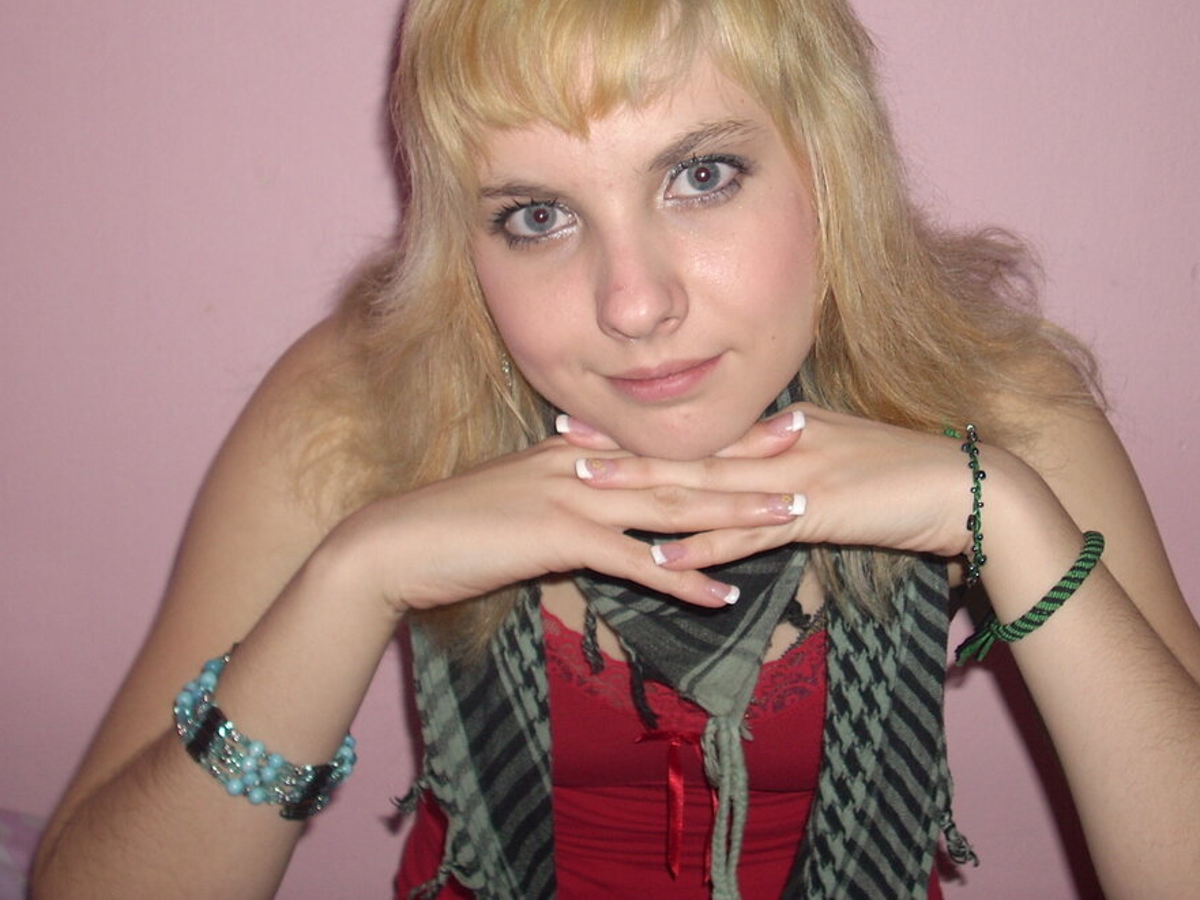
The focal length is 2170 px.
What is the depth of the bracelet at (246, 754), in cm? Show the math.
Edge pixels: (180, 690), (333, 797)
Real size ≈ 7.1 cm
Apparent size = √((333 - 180)² + (797 - 690)²) = 187 px
Distance from the camera = focal length · real size / apparent size = 2170 · 7.1 / 187 = 82.4 cm
